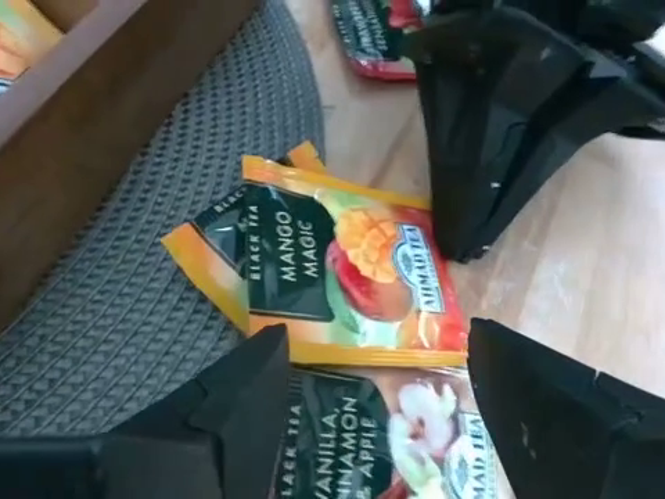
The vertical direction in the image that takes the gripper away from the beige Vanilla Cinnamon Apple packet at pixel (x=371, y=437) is up.
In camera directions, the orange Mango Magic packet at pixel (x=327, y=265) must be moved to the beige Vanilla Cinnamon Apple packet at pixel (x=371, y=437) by 1 centimeter to the right, 5 centimeters down and 2 centimeters back.
